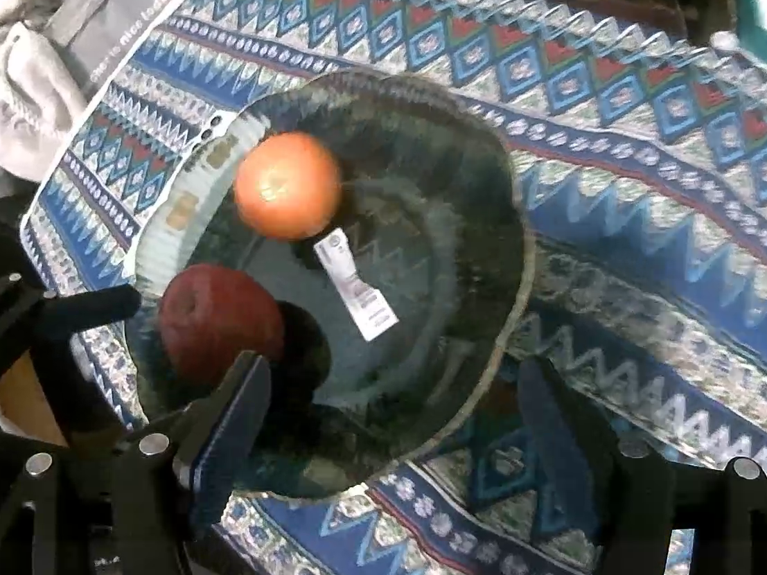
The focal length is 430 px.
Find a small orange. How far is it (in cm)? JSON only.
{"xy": [289, 180], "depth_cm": 23.0}
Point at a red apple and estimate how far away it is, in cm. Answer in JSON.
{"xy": [215, 312], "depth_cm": 20.4}
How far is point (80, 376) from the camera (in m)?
0.650
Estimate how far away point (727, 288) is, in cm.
16.5
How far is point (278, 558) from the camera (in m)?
0.182
